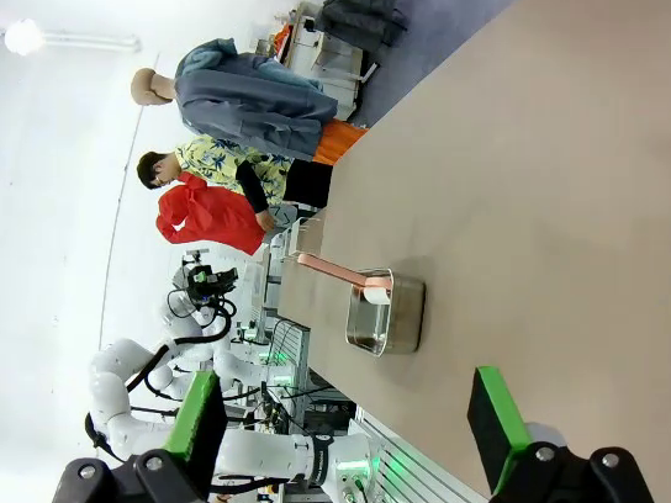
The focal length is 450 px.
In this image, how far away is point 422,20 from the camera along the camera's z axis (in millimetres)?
2782

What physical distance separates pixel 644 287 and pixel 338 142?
1.849m

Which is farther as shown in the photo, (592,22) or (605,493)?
(592,22)

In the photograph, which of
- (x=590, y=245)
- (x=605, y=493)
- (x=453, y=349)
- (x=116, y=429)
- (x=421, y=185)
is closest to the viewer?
(x=605, y=493)

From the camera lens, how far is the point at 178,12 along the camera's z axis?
391.2cm

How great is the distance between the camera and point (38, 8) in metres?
3.365

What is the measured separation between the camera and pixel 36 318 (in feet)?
12.557

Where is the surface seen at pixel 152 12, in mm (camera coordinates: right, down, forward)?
(-1866, -2411, 3831)

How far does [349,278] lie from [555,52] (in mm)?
427

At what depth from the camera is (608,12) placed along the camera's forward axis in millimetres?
331

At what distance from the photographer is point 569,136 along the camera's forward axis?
38.4cm

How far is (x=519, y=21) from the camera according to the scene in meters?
0.479

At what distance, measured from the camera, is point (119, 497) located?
3.58 inches

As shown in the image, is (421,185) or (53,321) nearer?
(421,185)

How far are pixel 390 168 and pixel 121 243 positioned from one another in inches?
155.87

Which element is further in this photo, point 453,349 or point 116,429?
point 116,429

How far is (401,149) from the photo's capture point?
2.632ft

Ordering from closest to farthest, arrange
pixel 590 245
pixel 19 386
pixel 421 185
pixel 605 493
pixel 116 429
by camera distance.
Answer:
pixel 605 493 < pixel 590 245 < pixel 421 185 < pixel 116 429 < pixel 19 386

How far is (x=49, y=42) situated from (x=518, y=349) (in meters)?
5.369

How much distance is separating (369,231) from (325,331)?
32.6 cm

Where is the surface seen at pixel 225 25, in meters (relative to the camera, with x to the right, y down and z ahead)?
(-1.164, -2.356, 4.178)

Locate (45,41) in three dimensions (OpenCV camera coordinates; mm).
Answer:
(-3218, -2327, 3822)

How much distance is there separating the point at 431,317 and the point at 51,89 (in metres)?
4.932
